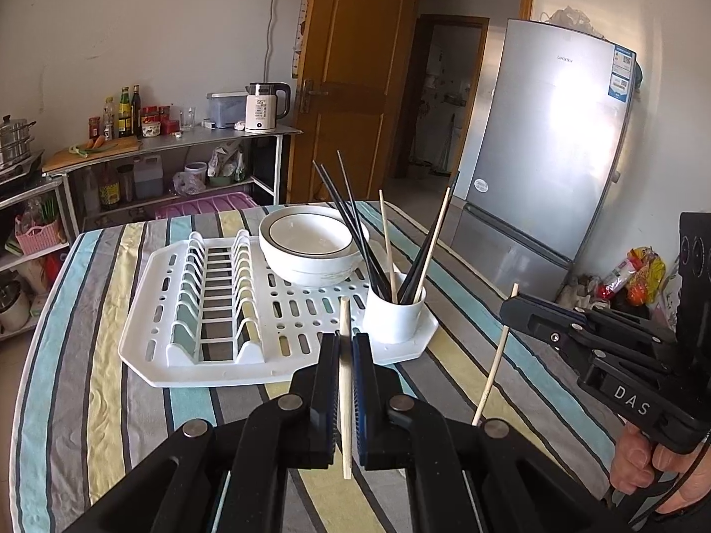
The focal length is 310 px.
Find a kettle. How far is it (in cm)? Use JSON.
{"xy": [260, 101], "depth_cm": 119.0}
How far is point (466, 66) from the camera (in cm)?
282.1
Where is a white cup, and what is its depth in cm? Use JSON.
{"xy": [385, 322], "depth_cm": 34.5}
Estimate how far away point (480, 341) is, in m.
0.395
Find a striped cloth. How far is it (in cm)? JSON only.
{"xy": [105, 405], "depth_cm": 22.0}
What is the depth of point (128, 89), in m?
1.029
